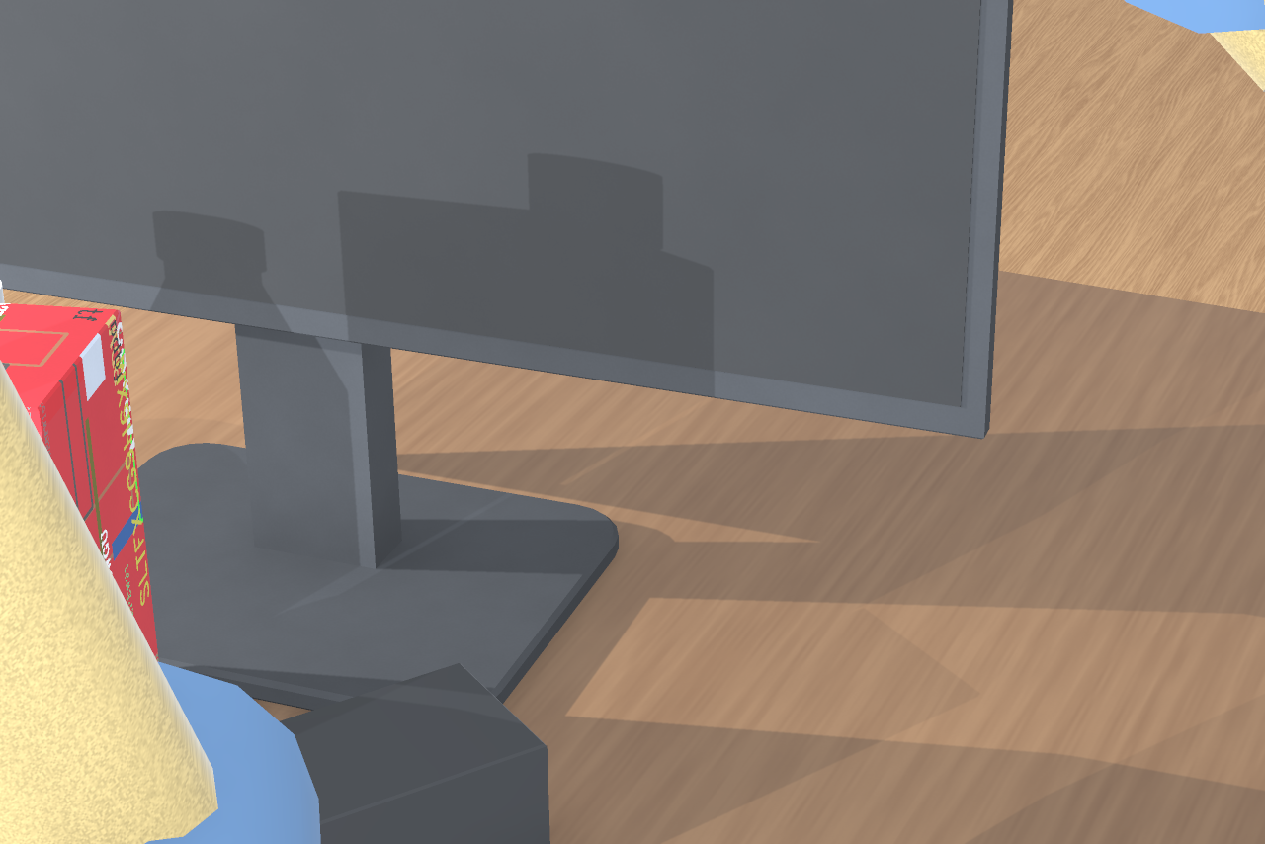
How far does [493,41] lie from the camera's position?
3.008 ft

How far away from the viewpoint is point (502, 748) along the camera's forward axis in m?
0.845

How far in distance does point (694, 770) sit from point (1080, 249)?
243.5 centimetres

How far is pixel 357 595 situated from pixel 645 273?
193 mm

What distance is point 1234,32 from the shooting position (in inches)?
25.82

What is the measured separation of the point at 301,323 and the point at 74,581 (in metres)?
0.431

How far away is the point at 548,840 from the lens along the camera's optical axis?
864 millimetres

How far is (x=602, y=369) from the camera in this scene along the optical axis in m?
0.960

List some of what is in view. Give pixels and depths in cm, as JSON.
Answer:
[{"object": "monitor", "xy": [495, 240], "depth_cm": 95.2}]

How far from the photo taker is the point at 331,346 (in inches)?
39.80

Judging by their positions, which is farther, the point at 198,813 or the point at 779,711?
the point at 779,711

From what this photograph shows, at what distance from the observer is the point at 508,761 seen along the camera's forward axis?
84.1 cm

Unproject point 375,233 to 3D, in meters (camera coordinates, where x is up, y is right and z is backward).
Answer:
(0.070, -0.096, -0.969)

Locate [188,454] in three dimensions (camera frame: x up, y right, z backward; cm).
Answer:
(-1.4, -19.5, -114.3)

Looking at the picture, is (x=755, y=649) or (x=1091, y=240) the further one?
(x=1091, y=240)

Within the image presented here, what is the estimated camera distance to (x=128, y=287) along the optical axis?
102.2cm

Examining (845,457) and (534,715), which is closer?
(534,715)

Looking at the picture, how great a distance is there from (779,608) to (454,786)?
0.787ft
